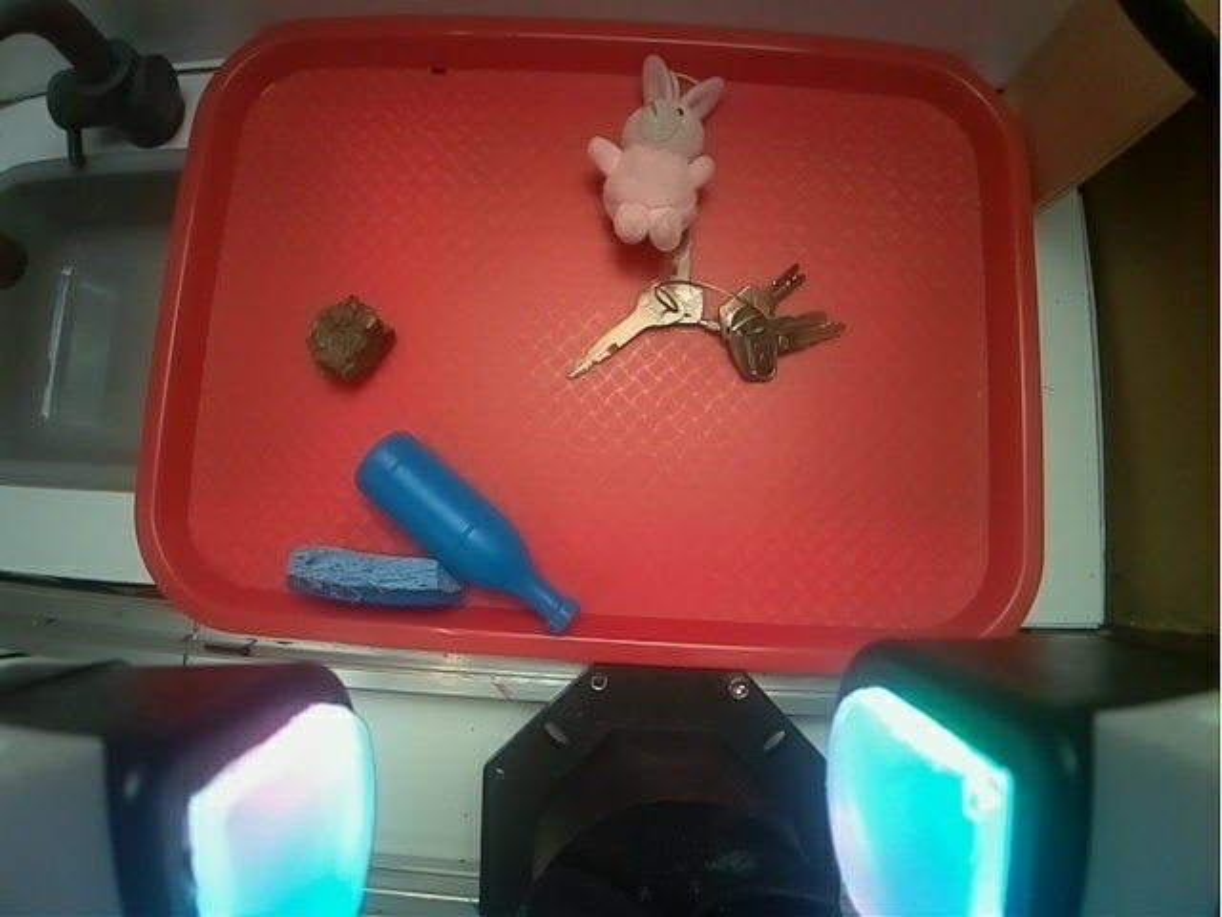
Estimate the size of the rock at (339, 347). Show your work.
Physical span ≈ 3.5 cm
Endpoints: (320, 368), (375, 312)
Apparent span = √((375 - 320)² + (368 - 312)²) = 78 px
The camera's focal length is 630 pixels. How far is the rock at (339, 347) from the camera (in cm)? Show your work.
Depth = focal length · physical span / apparent span = 630 · 3.5 / 78 = 28.3 cm
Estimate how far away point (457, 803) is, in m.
0.29
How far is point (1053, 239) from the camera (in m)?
0.31
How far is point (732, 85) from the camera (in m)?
0.32
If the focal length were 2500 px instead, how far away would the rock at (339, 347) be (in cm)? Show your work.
Depth = focal length · physical span / apparent span = 2500 · 3.5 / 78 = 112.2 cm
